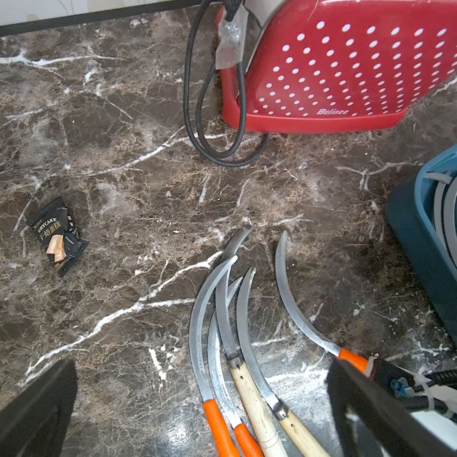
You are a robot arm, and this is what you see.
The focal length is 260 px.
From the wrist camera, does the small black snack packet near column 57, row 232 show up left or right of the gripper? left
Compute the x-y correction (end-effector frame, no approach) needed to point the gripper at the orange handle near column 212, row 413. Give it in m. 0.011 right, then 0.236 down
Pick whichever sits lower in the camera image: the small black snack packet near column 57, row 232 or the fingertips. the fingertips
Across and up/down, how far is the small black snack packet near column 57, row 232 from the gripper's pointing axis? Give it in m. 0.175 left, then 0.056 down
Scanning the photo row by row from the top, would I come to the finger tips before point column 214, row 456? yes
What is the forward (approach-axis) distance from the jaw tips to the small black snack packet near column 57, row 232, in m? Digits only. 0.211
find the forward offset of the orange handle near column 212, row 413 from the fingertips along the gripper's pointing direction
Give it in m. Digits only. 0.117
